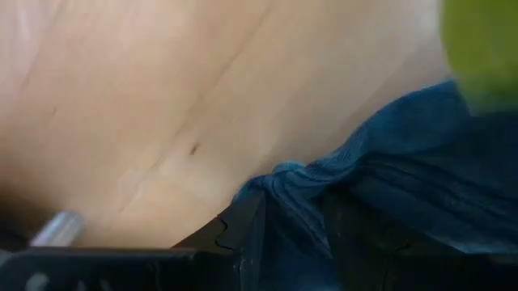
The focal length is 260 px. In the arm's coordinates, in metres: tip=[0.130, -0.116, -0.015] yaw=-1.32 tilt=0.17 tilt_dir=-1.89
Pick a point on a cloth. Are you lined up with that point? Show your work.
Cloth: at (295, 212)
Going straight down, the gripper lands at: (285, 193)
Offset right in the image ≈ 0.002 m
Offset up in the image ≈ -0.003 m
Image right, in the arm's axes = (cos(yaw), sin(yaw)) = (cos(-1.32), sin(-1.32)) = (0.248, -0.969)
Image up, in the arm's axes = (-sin(yaw), cos(yaw)) = (0.969, 0.248)
Move = offset right × image right + offset up × image up = 0.002 × (0.248, -0.969) + (-0.003) × (0.969, 0.248) = (-0.002, -0.003) m
Goal = tip + move = (0.130, -0.116) + (-0.002, -0.003) = (0.128, -0.119) m
Length of the move = √((-0.002)² + (-0.003)²) = 0.004 m
Lined up (within 0.02 m)? 0.004 < 0.02, so yes
